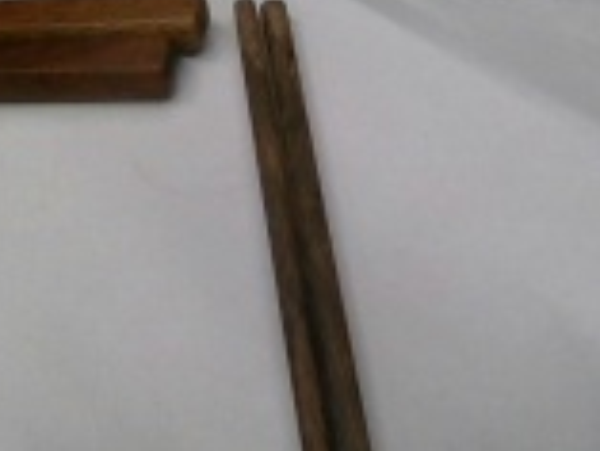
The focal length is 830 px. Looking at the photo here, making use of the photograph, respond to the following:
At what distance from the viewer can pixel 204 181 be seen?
0.619ft

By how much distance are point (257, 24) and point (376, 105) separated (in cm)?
4.1

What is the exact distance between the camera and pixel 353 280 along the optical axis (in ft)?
0.558

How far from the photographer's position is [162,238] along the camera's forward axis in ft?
0.585

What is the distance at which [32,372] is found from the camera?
0.157m

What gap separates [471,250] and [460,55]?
0.064 meters

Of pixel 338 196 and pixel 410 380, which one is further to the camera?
pixel 338 196

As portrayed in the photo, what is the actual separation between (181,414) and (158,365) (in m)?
0.012

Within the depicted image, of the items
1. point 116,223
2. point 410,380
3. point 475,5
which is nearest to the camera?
point 410,380

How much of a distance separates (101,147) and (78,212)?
21 millimetres

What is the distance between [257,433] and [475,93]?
0.104 meters

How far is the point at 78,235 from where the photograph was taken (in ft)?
0.588

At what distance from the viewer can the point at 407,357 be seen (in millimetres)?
158

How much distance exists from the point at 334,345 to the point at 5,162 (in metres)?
0.093

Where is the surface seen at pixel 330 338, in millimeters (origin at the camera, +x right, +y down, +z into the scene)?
(6, 21, 157)

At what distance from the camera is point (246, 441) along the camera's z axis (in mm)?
147

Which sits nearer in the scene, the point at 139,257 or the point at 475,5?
the point at 139,257

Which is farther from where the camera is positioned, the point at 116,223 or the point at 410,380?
the point at 116,223

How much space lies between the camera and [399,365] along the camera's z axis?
157 millimetres

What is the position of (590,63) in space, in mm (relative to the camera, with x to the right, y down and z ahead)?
(72, -41, 212)

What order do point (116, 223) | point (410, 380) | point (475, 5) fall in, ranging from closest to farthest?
1. point (410, 380)
2. point (116, 223)
3. point (475, 5)

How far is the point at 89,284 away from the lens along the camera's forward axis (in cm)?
17.0

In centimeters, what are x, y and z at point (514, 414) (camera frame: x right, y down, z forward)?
(3.8, 3.4, 15.0)
